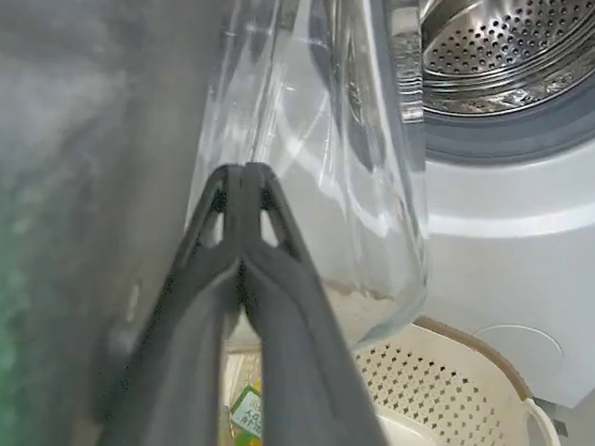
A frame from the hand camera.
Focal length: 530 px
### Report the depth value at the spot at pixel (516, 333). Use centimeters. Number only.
65.7

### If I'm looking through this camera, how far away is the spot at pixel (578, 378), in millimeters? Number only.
687

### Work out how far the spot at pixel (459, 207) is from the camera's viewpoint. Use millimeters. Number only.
581

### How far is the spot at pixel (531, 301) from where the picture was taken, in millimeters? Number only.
622

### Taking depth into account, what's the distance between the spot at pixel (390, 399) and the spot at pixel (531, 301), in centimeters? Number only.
20.0

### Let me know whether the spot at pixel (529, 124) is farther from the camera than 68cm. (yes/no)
No

